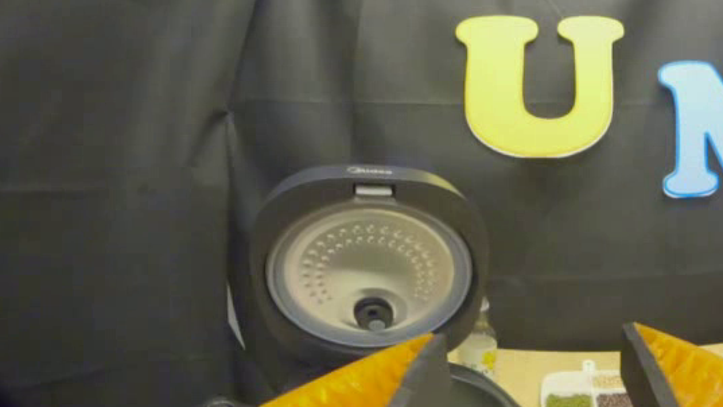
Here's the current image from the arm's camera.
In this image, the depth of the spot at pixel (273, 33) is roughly 103.1 centimeters.
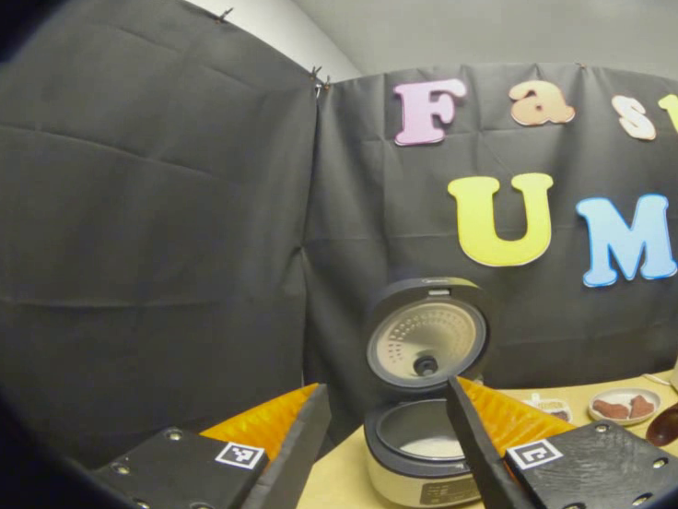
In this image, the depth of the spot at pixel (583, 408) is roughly 48.3 centimeters.
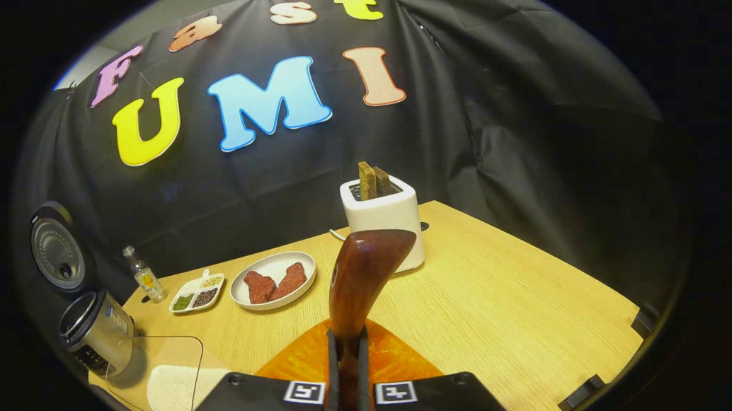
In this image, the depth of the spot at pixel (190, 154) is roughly 53.2 centimeters.
